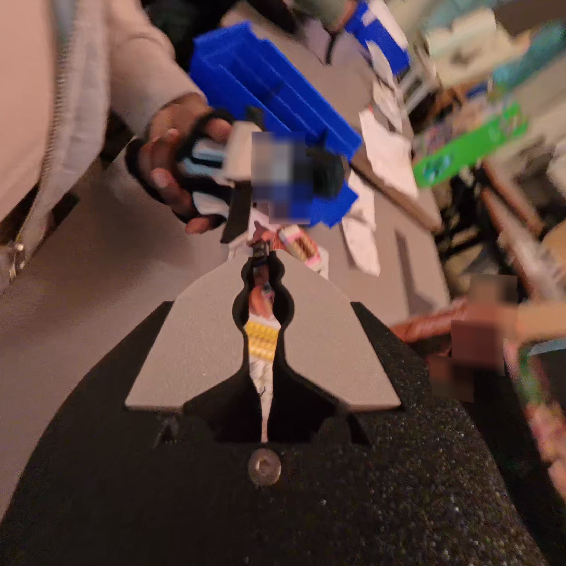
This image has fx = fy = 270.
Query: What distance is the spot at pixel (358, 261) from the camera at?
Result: ~530 millimetres.
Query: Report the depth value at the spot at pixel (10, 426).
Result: ~176 millimetres.
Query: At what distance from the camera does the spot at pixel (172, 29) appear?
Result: ~731 millimetres.
